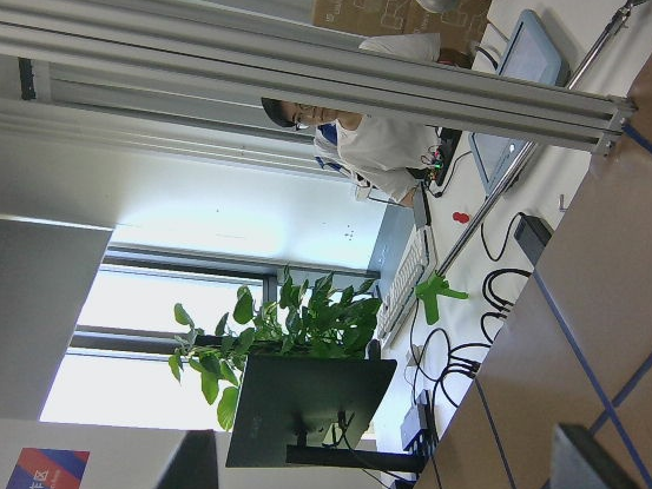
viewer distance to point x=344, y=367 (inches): 44.8
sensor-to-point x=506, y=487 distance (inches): 31.4
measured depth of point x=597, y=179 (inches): 26.2
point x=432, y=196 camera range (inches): 57.5
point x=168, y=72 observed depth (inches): 21.0
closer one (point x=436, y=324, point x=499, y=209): point x=499, y=209
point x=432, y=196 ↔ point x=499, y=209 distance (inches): 16.1
